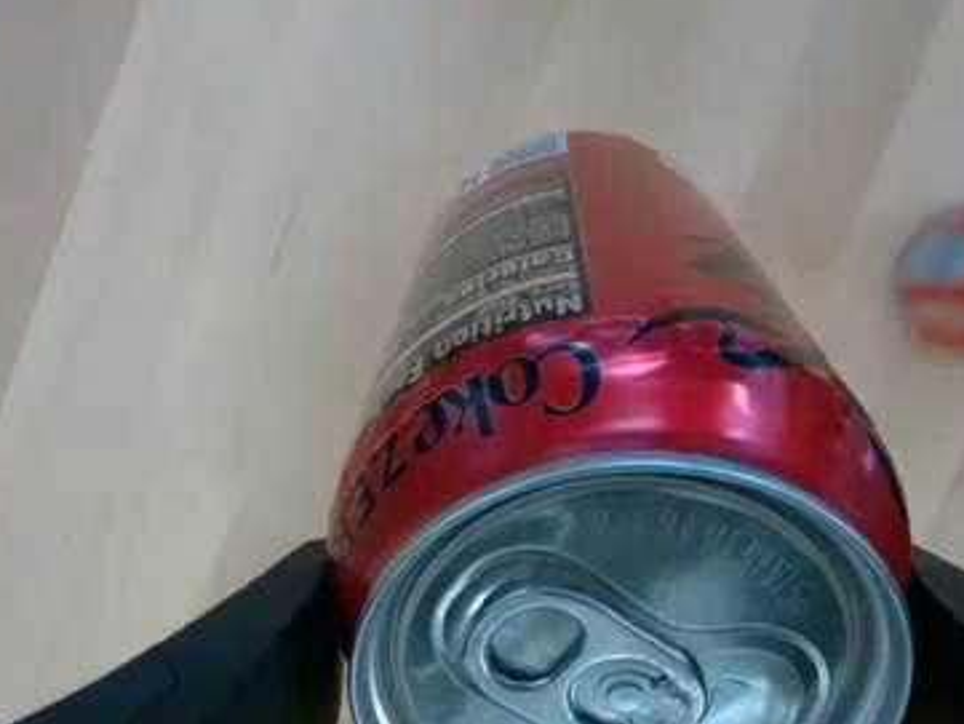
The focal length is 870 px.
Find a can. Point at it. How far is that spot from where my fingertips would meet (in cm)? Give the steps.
Where the fingertips would meet: at (571, 577), depth ≈ 11.0 cm
Can: at (623, 535), depth ≈ 8.0 cm
Ahead = object depth - fingertip depth = 8.0 - 11.0 = -3.0 cm
Right of the fingertips ≈ 0.2 cm
Down from the fingertips ≈ -0.9 cm
Total distance = √(ahead² + right² + down²) = √((-3.0)² + 0.2² + (-0.9)²) = 3.1 cm
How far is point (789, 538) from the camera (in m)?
0.079
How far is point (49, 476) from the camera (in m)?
0.325
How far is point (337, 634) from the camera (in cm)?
9.3
